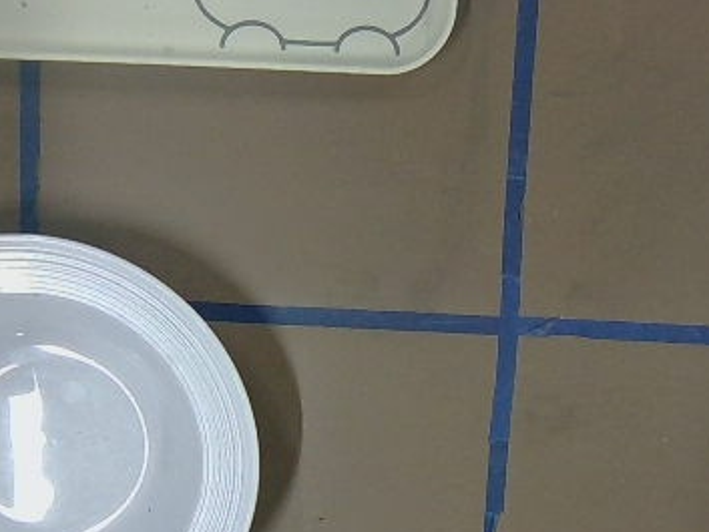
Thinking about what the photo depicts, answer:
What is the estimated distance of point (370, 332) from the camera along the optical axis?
489mm

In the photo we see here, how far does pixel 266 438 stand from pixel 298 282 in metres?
0.086

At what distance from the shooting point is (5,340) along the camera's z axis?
0.491 meters

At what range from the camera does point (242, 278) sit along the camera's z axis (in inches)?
19.29

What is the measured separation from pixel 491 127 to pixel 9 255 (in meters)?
0.243

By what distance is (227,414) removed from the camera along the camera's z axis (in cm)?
47.5

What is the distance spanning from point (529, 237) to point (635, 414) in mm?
112

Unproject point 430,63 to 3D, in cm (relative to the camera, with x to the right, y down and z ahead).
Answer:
(3.8, -10.1, 47.1)

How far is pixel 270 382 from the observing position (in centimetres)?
49.5

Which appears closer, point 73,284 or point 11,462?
point 73,284

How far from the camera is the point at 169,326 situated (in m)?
0.468

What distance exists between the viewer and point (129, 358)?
48.7 cm

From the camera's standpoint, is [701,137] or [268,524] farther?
[268,524]

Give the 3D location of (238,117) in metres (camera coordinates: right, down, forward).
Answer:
(-0.057, -0.074, 0.480)

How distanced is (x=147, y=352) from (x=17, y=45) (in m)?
0.163

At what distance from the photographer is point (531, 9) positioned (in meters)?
0.465

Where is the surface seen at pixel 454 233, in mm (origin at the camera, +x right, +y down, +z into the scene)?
(52, -17, 480)

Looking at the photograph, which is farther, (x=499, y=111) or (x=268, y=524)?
(x=268, y=524)

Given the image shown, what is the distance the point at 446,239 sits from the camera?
480mm

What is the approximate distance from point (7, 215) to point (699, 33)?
0.361 m

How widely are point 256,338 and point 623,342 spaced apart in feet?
0.633
